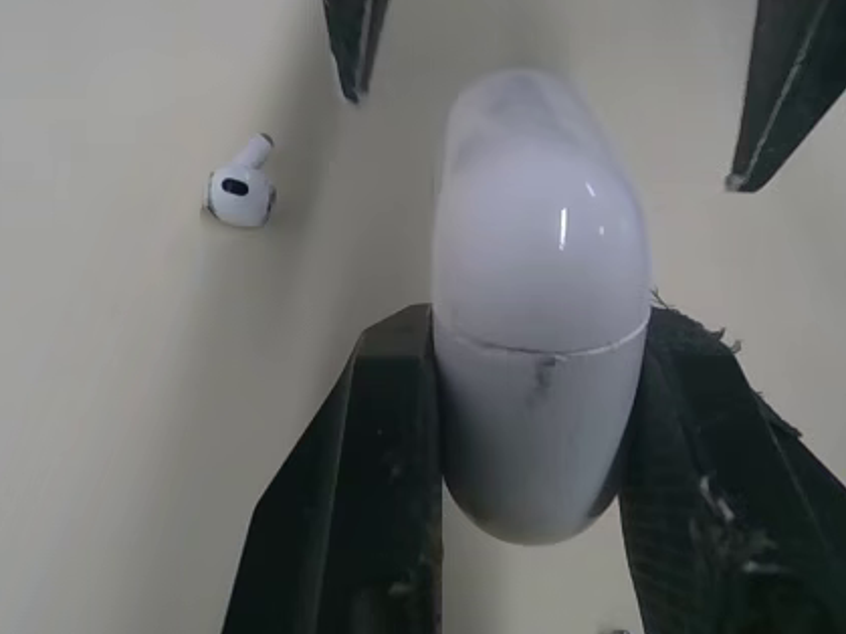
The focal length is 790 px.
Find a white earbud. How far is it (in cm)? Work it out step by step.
Pixel: (241, 192)
Opposite edges: (208, 180), (267, 180)
Span in the image = 267 - 208 = 59 px
Actual span ≈ 1.4 cm
Distance from the camera = focal length * actual span / span in the image = 790 * 1.4 / 59 = 18.7 cm
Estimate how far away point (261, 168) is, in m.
0.207
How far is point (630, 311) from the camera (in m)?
0.070
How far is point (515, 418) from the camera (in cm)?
6.9
